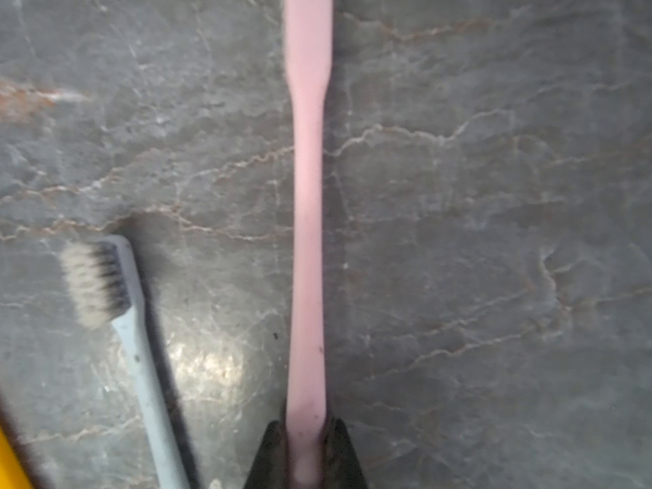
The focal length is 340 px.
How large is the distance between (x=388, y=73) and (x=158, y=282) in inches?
3.16

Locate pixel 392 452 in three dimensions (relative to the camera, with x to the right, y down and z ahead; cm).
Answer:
(1.9, 5.6, 9.7)

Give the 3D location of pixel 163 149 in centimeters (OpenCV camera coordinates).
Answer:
(-4.4, -2.4, 8.7)

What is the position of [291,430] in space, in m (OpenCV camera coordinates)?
(-0.009, 0.045, 0.086)

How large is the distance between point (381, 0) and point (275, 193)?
0.163 feet

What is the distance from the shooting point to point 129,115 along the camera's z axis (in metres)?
0.086

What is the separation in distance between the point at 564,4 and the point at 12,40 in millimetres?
139

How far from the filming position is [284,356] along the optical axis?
9.4cm

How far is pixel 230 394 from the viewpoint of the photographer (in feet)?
0.313

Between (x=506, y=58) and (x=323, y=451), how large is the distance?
10.1 cm

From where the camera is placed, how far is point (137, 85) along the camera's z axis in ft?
0.280

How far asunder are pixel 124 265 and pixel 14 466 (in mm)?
77

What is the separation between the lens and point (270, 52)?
84 mm

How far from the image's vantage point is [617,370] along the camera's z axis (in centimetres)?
9.3

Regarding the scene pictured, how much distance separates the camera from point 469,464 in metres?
0.097

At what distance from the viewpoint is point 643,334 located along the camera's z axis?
0.301 feet

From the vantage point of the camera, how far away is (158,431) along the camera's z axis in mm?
95

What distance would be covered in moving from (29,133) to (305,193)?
79mm
